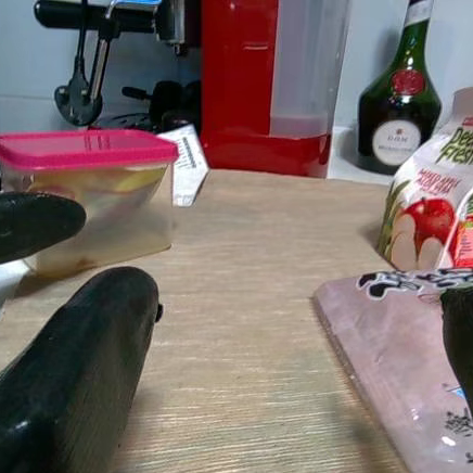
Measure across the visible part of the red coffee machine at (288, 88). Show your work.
Actual span ≈ 13.8 cm
Edge pixels: (203, 88), (336, 88)
Apparent span = 336 - 203 = 133 px
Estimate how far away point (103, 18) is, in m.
0.418
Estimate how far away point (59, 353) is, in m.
0.064
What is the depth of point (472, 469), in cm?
13.5
